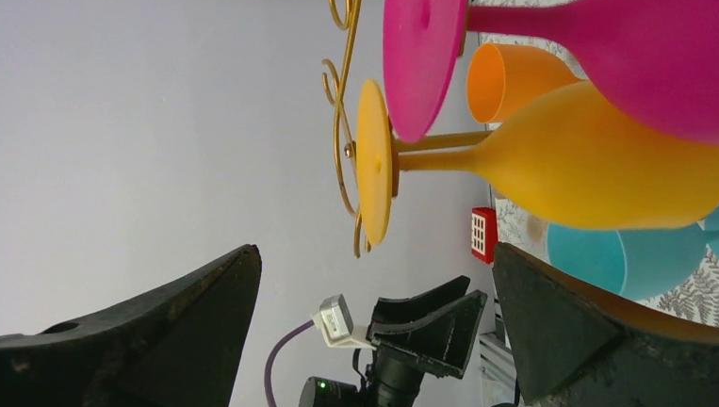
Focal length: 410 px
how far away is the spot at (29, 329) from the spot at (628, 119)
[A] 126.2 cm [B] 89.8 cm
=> [B] 89.8 cm
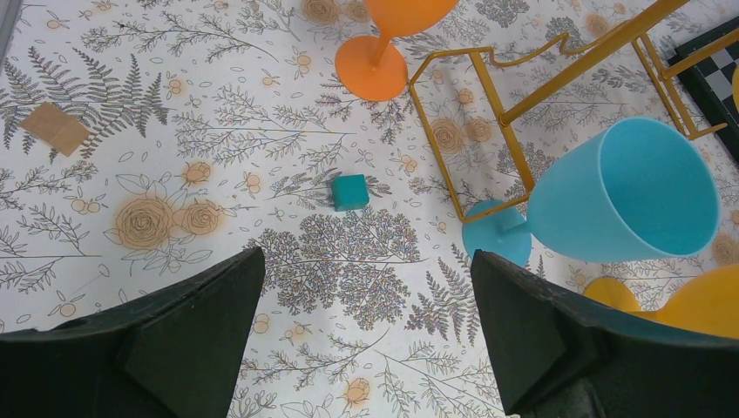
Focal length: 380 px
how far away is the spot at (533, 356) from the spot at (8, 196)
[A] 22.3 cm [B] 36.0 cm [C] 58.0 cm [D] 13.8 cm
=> [B] 36.0 cm
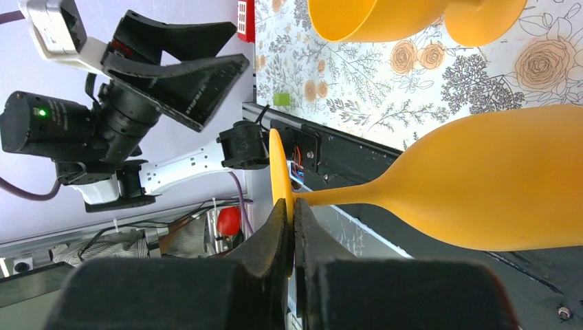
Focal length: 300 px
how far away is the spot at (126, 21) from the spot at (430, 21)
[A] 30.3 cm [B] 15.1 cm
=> [A] 30.3 cm
